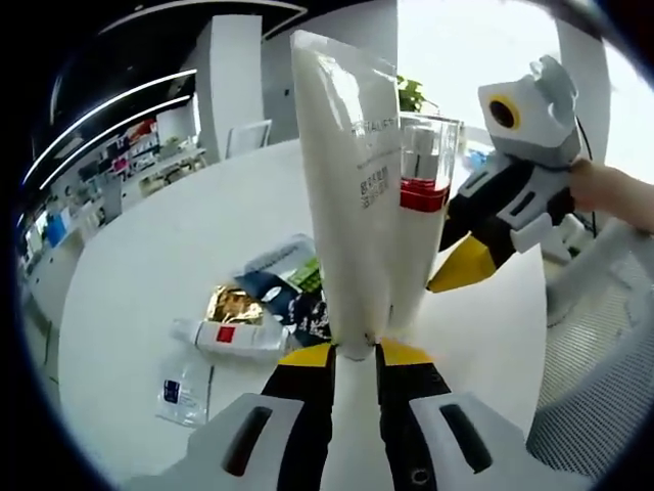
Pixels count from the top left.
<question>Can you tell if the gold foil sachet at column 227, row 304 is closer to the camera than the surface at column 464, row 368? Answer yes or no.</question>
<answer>no</answer>
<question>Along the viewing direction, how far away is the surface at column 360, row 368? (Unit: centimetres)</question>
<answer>15.3 cm</answer>
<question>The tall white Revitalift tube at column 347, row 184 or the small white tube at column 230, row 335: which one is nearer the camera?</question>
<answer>the tall white Revitalift tube</answer>
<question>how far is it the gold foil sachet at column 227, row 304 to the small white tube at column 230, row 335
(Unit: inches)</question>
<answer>2.6 in</answer>
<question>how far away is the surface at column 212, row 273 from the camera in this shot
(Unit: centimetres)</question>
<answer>24.1 cm</answer>
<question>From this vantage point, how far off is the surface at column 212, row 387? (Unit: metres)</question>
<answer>0.129 m</answer>
